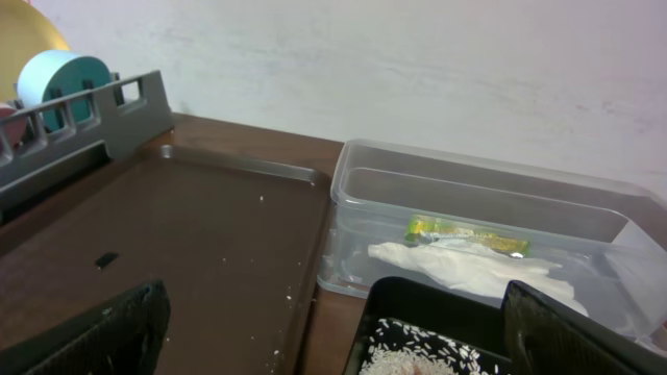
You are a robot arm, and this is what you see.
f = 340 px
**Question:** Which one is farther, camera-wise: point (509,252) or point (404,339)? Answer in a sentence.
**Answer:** The farther one is point (509,252).

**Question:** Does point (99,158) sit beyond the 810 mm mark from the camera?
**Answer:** No.

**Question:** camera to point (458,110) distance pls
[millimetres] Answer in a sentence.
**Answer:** That's 555 mm.

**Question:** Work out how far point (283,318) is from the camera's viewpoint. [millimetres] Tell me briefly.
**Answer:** About 283 mm from the camera.

